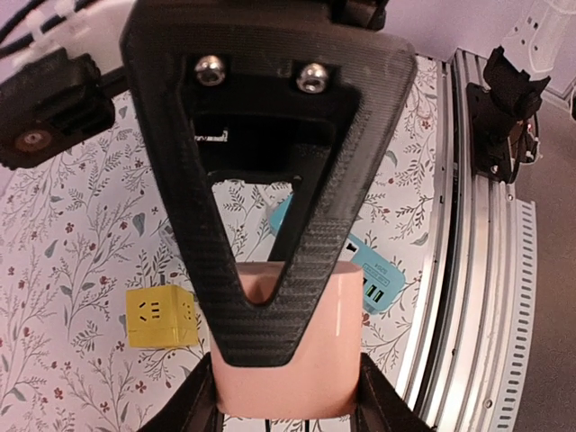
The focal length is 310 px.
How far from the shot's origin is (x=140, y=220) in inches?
14.68

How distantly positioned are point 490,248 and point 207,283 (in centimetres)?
38.9

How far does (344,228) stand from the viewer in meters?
0.06

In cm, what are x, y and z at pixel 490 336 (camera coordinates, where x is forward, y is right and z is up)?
(28.7, 24.2, -14.7)

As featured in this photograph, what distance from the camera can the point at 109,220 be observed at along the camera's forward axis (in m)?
0.38

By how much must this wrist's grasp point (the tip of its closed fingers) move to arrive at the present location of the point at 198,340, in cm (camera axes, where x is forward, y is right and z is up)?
(21.5, -9.6, -8.9)

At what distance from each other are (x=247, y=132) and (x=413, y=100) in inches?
16.45

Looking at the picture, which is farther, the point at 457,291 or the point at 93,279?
the point at 93,279

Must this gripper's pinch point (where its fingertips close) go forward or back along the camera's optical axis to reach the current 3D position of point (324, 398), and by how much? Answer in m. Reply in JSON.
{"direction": "back", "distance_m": 0.023}

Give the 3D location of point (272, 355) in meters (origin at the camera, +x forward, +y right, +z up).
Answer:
(0.063, -0.003, -0.032)

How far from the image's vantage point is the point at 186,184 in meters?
0.06

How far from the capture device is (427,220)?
0.35 m

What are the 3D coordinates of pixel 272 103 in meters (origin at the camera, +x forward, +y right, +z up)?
(0.067, -0.003, 0.024)

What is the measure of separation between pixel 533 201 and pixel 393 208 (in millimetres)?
235

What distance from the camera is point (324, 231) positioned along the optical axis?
0.209 feet

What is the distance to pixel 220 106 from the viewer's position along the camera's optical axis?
0.222 feet

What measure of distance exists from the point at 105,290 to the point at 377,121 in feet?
1.27

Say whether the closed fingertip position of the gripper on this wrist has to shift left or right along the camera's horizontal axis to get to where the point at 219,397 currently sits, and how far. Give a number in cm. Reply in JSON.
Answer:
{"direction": "left", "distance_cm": 1.9}

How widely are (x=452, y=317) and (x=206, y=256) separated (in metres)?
0.34

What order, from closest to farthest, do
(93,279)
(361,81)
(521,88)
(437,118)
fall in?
1. (361,81)
2. (521,88)
3. (93,279)
4. (437,118)

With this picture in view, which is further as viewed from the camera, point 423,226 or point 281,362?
point 423,226

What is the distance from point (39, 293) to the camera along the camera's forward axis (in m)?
0.33

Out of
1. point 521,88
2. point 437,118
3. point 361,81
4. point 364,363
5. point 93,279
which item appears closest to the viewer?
point 361,81

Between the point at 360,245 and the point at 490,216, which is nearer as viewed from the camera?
the point at 360,245

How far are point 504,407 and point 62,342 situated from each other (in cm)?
55.7

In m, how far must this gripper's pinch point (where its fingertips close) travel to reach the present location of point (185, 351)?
0.26

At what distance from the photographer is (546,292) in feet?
0.98
